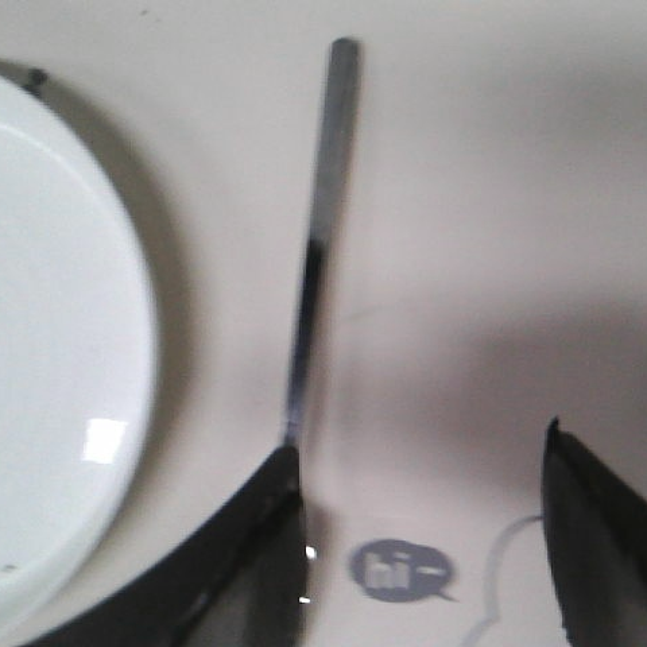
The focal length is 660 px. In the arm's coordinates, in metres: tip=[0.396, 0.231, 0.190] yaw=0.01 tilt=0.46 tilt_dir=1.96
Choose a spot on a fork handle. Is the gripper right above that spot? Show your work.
Fork handle: at (317, 229)
Going straight down, the gripper lands at: (474, 434)
Offset right in the picture ≈ -0.043 m
Offset up in the picture ≈ 0.060 m
Picture right, in the arm's axes = (cos(yaw), sin(yaw)) = (cos(0.01), sin(0.01)) = (1.000, 0.010)
Picture up, in the arm's axes = (-sin(yaw), cos(yaw)) = (-0.010, 1.000)
Move = offset right · picture right + offset up · picture up = -0.043 · (1.000, 0.010) + 0.060 · (-0.010, 1.000) = (-0.044, 0.060) m
Goal = tip + move = (0.396, 0.231) + (-0.044, 0.060) = (0.352, 0.291) m
Length of the move = √((-0.044)² + 0.060²) = 0.074 m
Lined up (within 0.02 m)? 0.074 ≥ 0.02, so no
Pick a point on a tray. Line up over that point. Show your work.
Tray: at (592, 174)
Going straight down, the gripper lands at: (474, 434)
Offset right in the picture ≈ 0.035 m
Offset up in the picture ≈ 0.073 m
Picture right, in the arm's axes = (cos(yaw), sin(yaw)) = (cos(0.01), sin(0.01)) = (1.000, 0.010)
Picture up, in the arm's axes = (-sin(yaw), cos(yaw)) = (-0.010, 1.000)
Move = offset right · picture right + offset up · picture up = 0.035 · (1.000, 0.010) + 0.073 · (-0.010, 1.000) = (0.034, 0.073) m
Goal = tip + move = (0.396, 0.231) + (0.034, 0.073) = (0.430, 0.304) m
Length of the move = √(0.034² + 0.073²) = 0.081 m
Already lined up (within 0.02 m)? 0.081 ≥ 0.02, so no
